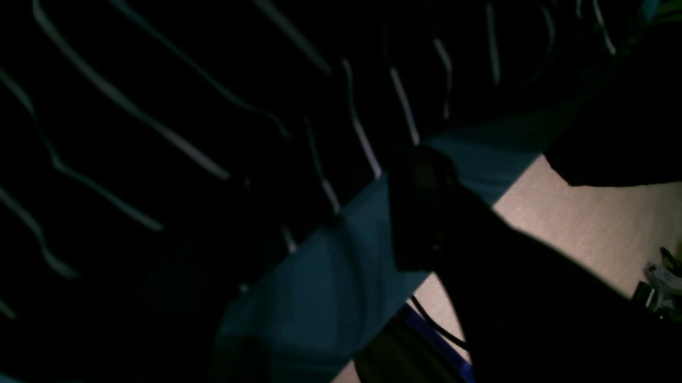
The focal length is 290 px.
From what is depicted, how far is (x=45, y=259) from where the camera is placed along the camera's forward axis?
109 millimetres

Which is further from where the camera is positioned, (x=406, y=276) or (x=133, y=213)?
(x=406, y=276)

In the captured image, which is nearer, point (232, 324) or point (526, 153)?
point (232, 324)

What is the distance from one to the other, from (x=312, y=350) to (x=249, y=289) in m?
0.05

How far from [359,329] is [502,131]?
0.14m

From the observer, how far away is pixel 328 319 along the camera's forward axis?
0.483 feet

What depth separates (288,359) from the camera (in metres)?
0.14

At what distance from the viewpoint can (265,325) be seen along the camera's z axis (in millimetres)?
137

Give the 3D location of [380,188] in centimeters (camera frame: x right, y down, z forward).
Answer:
(1.8, -0.3, 15.1)

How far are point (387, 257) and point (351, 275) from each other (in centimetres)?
2.2

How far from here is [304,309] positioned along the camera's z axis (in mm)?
142

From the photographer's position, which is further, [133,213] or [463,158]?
[463,158]

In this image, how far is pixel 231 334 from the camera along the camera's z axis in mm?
132

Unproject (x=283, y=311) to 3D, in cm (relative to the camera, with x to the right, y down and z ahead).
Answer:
(-3.0, 5.6, 13.9)

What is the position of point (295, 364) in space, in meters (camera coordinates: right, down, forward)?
(-0.025, 0.084, 0.142)

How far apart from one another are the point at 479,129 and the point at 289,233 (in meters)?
0.12

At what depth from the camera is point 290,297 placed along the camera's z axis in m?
0.14

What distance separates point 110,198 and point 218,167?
0.04 meters

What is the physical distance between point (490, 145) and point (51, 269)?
0.714 feet

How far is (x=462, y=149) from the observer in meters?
0.17

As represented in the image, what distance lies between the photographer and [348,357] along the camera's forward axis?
0.496ft
